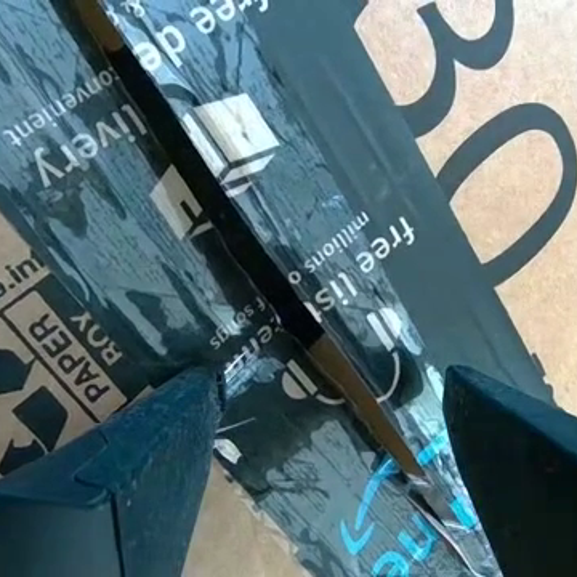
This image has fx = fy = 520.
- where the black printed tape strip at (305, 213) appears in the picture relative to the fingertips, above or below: above
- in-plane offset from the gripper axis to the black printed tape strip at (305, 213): left: 0.1 in, up: 1.4 in
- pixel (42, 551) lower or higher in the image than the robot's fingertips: lower
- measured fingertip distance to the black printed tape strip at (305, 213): 1.4 in
